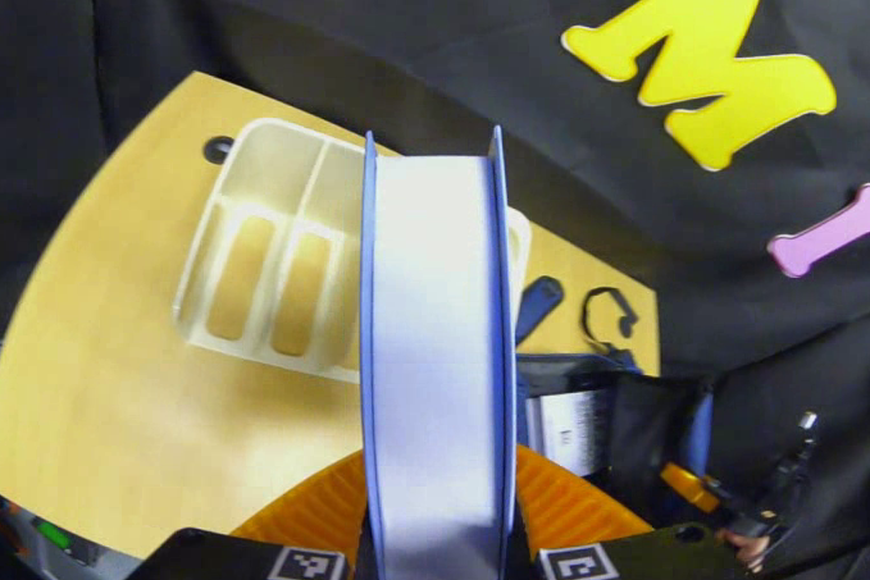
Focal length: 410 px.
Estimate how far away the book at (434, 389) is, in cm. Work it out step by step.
Physical span ≈ 4.1 cm
Endpoints: (362, 392), (514, 386)
Apparent span = √((514 - 362)² + (392 - 386)²) = 152 px
Distance = focal length × physical span / apparent span = 410 × 4.1 / 152 = 11.1 cm
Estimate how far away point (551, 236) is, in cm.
74.8
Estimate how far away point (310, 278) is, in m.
0.48
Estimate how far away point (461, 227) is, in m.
0.11
